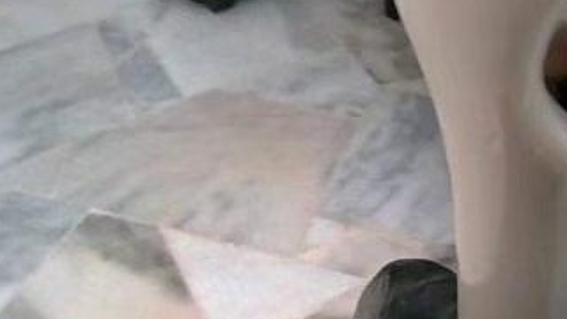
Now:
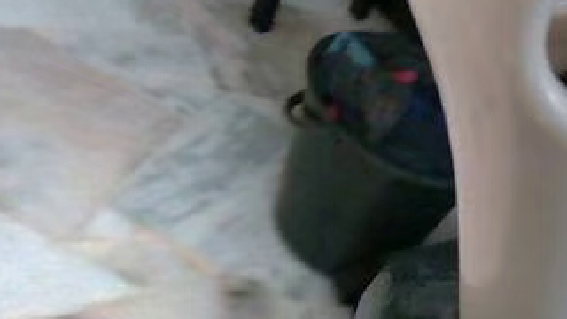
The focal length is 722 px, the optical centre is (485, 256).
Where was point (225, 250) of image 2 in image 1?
[424, 224]
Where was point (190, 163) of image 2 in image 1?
[373, 157]
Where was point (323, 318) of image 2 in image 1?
hidden
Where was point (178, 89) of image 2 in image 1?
[344, 96]
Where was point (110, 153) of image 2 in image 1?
[306, 170]
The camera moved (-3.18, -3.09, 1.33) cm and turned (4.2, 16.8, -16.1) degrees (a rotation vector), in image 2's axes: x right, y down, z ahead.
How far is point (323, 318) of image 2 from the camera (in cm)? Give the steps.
Match in image 1: hidden, so can't triangulate
Estimated depth ≈ 103.7 cm
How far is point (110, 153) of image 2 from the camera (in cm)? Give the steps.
Match in image 1: (306, 170)
Lens distortion: small
With the camera's turn undone = (306, 170) rotated by (-4.2, -16.8, 16.1) degrees = (91, 133)
Disparity in y = 133 - 153 = -20 px
Pixels from centre = 133 - 256 = -123 px
Depth = (focal length · move down - pixels from centre · move ahead) / disparity = (722 · (-3.09) - (-123) · 1.33) / (-20) = (-2230.98 - (-163.59)) / (-20) = -2067.39 / (-20) = 103.4 cm
